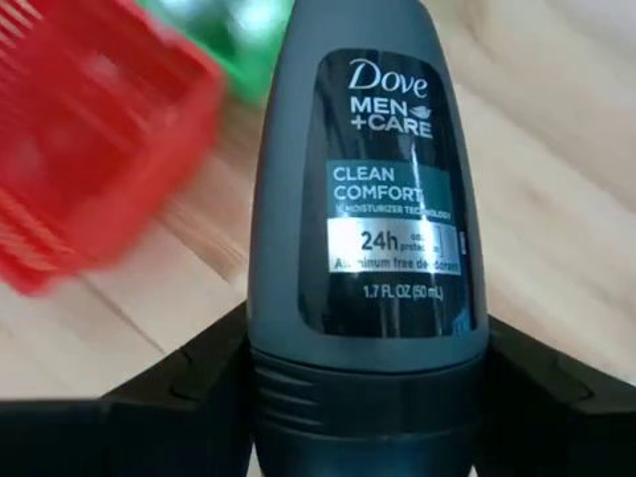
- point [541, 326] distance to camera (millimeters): 200
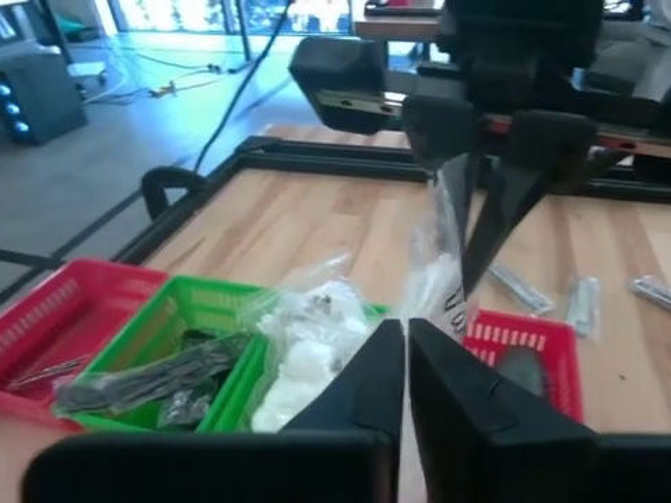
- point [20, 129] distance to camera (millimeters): 3349
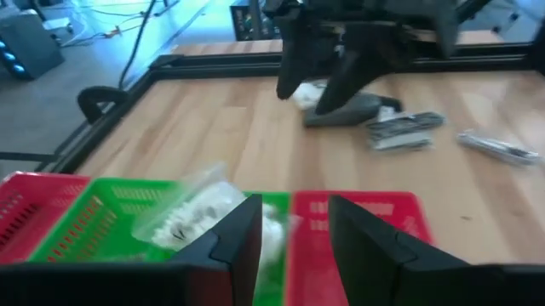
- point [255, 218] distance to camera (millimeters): 83
